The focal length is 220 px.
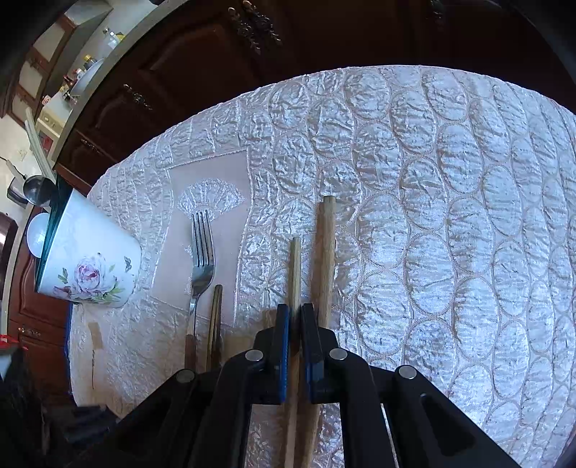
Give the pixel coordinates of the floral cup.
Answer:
(90, 266)

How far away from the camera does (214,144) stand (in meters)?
0.162

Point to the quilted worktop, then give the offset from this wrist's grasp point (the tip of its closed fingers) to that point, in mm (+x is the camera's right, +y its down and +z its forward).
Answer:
(450, 216), offset (92, -60, -26)

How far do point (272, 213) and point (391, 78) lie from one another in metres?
0.130

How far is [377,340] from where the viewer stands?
104 mm

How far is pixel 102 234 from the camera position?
6.29 inches

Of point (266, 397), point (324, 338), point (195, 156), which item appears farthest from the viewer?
point (195, 156)

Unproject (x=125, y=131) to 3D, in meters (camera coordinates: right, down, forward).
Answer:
(-0.611, -0.462, 0.557)

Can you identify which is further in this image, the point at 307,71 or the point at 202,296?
the point at 307,71

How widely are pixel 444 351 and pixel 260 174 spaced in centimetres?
16.3

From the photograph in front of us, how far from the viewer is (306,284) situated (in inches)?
5.06

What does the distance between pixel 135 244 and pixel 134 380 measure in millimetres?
150

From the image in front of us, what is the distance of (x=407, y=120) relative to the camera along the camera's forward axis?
0.345 feet

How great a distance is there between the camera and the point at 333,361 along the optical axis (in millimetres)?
72

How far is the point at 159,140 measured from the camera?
0.189m

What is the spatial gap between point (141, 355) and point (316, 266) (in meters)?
0.180

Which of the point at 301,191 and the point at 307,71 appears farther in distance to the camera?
the point at 307,71

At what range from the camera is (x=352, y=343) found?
0.108 metres

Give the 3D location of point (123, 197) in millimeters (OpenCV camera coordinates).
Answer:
(-226, -80, 231)
